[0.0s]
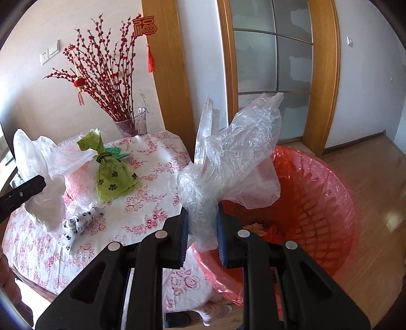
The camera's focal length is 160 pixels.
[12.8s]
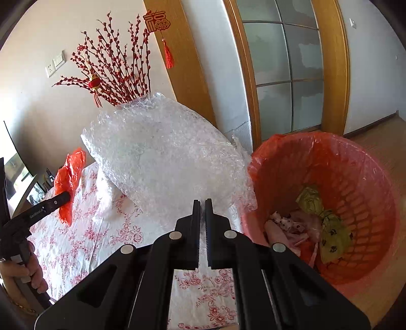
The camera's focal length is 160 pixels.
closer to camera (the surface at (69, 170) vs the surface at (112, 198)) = the surface at (69, 170)
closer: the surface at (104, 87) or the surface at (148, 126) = the surface at (148, 126)
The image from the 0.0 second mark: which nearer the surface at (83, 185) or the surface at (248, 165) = the surface at (248, 165)
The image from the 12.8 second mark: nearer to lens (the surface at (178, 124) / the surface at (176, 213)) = the surface at (176, 213)
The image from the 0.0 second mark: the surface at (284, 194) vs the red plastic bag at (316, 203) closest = the red plastic bag at (316, 203)
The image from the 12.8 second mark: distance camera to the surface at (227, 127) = 34.3 inches
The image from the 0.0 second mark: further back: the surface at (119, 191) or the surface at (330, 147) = the surface at (330, 147)
